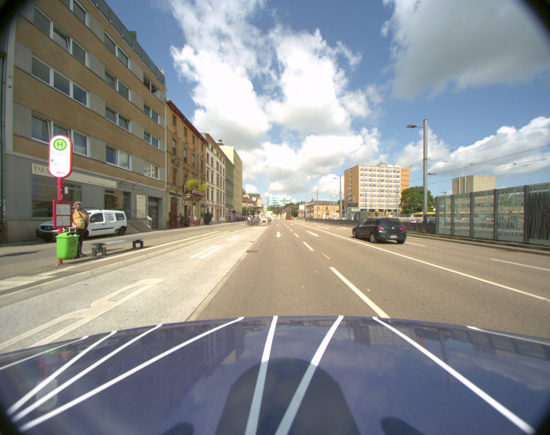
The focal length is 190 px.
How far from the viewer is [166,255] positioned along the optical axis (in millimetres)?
7662

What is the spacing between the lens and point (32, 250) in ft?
27.7

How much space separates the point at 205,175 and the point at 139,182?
17190mm

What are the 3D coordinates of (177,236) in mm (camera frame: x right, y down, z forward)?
(-7561, 1295, 14801)

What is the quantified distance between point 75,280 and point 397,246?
43.0 feet

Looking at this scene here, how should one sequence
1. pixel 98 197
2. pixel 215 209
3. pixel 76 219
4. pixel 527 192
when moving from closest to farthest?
pixel 76 219 → pixel 527 192 → pixel 98 197 → pixel 215 209

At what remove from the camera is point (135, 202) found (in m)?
17.9

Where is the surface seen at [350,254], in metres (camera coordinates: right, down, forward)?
(3.24, 1.53, 8.48)

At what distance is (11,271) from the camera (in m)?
5.55

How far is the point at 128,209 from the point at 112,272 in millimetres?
15067

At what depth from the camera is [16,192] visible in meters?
9.72

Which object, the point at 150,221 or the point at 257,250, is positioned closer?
the point at 257,250

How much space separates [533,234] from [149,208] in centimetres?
2774

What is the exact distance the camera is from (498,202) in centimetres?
983

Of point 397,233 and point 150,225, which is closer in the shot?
point 397,233

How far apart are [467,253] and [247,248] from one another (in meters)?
10.6

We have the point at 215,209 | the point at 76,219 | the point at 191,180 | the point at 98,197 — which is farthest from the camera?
the point at 215,209

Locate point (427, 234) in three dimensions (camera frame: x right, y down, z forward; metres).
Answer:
(11.30, 1.12, 14.39)

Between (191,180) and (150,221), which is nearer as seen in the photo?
(150,221)

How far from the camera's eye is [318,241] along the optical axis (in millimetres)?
13190

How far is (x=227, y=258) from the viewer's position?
25.7ft

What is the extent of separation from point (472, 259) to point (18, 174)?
2127cm

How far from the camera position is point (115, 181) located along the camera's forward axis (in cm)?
1564
